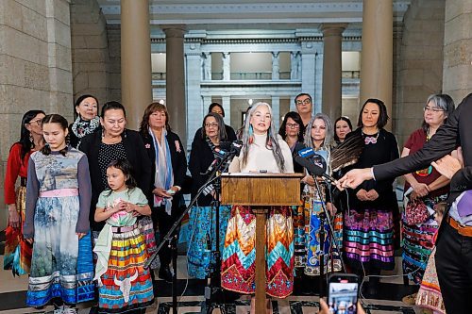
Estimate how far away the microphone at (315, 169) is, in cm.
236.5
